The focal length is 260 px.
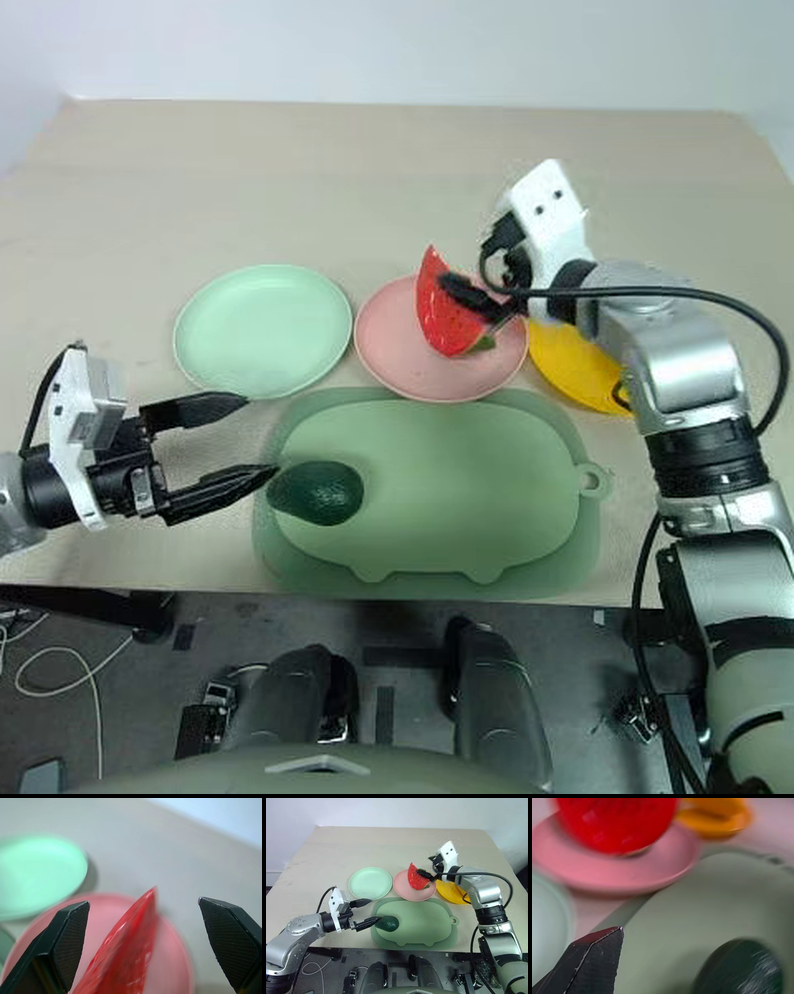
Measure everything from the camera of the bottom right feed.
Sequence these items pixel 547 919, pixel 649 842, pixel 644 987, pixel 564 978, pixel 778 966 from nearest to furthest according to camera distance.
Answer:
1. pixel 564 978
2. pixel 778 966
3. pixel 644 987
4. pixel 547 919
5. pixel 649 842

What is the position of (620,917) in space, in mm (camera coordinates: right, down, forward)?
(-38, 20, 234)

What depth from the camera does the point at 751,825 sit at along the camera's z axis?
446mm

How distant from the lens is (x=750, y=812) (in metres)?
0.46

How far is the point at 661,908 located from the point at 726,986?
0.399 feet

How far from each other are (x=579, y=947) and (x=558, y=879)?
0.19m

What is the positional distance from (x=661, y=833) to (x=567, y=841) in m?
0.11

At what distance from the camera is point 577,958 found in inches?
2.75

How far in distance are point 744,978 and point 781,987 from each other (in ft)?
0.10

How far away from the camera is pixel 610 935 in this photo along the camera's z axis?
0.292 ft

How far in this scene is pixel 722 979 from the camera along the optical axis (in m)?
0.14

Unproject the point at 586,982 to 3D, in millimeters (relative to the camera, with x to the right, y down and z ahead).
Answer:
(-20, 23, 69)

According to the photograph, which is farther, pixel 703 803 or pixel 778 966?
pixel 703 803

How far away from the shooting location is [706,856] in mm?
337

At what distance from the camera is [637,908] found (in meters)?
0.24

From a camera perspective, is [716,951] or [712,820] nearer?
[716,951]

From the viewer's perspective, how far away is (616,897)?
10.03 inches

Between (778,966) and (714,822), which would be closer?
(778,966)

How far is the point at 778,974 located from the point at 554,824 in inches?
11.49

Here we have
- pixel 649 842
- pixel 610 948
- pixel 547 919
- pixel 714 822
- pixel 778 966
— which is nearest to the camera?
pixel 610 948

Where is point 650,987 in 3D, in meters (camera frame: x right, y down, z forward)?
(-0.009, 0.067, 0.184)

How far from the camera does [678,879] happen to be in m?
0.28

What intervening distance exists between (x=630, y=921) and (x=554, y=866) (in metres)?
0.09
